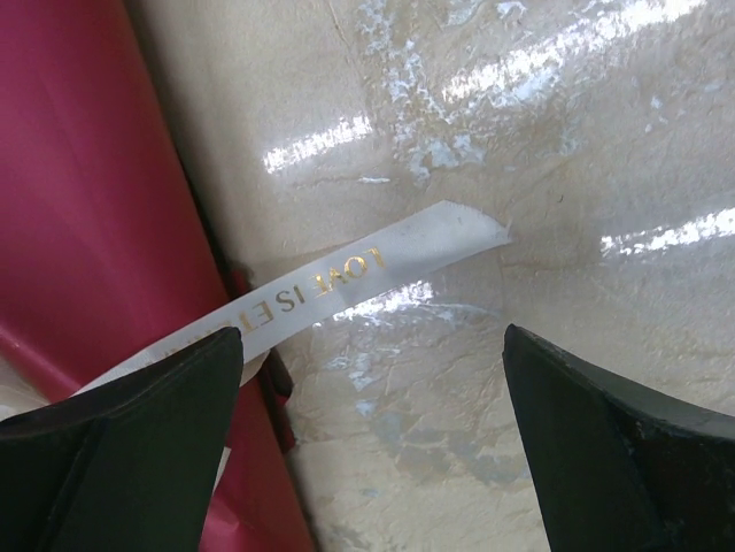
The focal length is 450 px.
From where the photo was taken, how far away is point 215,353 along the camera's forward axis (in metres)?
0.12

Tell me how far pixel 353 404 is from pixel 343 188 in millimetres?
107

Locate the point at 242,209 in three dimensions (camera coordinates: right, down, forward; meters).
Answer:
(-0.062, -0.034, 0.210)

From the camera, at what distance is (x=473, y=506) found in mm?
224

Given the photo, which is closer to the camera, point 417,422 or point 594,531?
point 594,531

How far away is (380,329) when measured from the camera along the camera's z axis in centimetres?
20.8

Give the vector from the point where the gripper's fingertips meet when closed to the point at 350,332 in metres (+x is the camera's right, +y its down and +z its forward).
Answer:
(-0.011, 0.005, 0.064)

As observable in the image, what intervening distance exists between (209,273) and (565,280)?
5.77 inches

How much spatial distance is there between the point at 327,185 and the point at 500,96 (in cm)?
7.7

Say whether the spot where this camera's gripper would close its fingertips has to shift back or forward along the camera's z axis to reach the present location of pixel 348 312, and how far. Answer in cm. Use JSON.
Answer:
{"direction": "forward", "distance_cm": 6.2}

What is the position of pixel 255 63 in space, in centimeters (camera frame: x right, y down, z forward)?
(-5.0, -9.1, 18.6)

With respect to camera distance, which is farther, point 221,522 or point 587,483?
point 221,522

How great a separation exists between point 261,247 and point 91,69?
93 millimetres

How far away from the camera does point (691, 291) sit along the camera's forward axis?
0.16 meters

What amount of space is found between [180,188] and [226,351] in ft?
0.29

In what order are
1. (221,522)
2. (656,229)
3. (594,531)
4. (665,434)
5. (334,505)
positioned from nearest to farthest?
(665,434) < (594,531) < (656,229) < (221,522) < (334,505)

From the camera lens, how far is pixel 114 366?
0.556 ft

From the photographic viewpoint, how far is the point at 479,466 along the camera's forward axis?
8.48 inches

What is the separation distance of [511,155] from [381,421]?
5.42 inches

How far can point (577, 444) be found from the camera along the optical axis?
0.315 feet

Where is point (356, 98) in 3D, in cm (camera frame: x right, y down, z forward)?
(-0.8, -7.3, 17.8)

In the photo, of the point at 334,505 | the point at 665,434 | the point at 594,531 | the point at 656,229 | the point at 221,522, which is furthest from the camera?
the point at 334,505

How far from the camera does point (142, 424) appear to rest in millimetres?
86

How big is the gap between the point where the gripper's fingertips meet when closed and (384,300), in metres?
0.05

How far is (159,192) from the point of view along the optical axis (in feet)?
0.57

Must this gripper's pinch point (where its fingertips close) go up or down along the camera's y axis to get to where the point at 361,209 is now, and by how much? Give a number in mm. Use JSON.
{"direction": "up", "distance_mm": 49}
